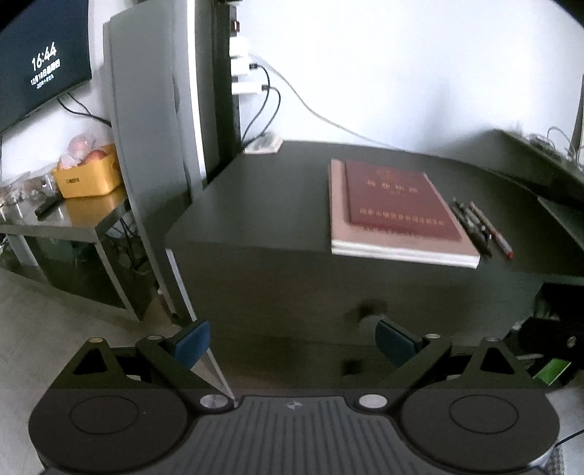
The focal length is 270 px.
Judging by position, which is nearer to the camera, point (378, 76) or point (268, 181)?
point (268, 181)

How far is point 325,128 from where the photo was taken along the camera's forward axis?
2.102ft

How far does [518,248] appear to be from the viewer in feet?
1.04

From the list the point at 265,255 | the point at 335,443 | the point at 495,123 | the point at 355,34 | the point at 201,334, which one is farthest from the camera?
the point at 495,123

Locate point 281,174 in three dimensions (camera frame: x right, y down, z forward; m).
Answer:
(-0.027, -0.152, 0.481)

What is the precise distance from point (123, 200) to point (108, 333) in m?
0.60

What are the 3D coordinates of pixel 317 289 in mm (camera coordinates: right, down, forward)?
(26, 39, 344)

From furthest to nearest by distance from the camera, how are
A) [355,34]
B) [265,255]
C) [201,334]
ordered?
[355,34] > [265,255] > [201,334]

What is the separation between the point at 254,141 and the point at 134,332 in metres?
0.83

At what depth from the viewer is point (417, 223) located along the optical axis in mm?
311

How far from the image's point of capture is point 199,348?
0.12m

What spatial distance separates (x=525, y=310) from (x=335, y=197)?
37.6cm

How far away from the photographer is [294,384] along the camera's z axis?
0.56m

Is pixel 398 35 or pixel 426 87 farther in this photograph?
pixel 426 87

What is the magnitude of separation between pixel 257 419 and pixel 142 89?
619mm

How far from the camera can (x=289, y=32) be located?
19.21 inches

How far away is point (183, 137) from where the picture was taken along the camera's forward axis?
0.50 metres

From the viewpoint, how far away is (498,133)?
1.786 feet

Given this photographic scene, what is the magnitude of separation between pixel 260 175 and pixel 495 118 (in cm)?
65.7

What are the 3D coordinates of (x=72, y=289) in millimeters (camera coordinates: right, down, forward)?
(-851, 119, 770)

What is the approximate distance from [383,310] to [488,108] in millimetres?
638

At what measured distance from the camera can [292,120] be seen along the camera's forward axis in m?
0.64

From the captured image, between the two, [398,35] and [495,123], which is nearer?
[398,35]
